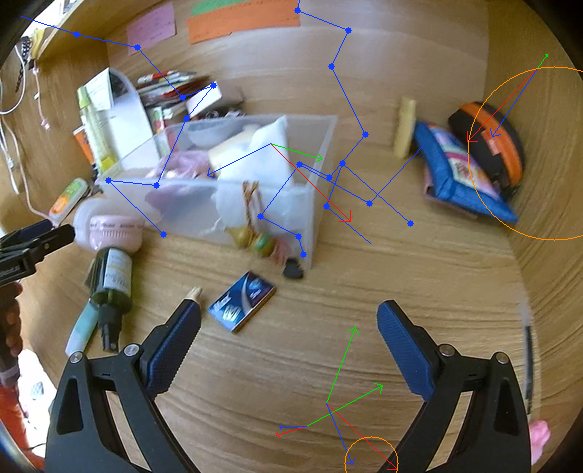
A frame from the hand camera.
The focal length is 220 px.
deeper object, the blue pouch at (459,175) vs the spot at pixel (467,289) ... The blue pouch at (459,175)
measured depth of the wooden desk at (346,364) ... 130 mm
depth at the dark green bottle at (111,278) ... 141 mm
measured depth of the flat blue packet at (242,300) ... 160 mm
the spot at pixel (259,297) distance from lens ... 163 mm
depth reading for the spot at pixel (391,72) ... 252 mm
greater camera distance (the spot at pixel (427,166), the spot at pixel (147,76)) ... The spot at pixel (147,76)
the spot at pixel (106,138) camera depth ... 312 mm
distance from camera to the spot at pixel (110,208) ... 199 mm
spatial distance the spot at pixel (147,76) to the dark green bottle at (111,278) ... 417 mm
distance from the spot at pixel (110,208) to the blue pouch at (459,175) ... 388 mm
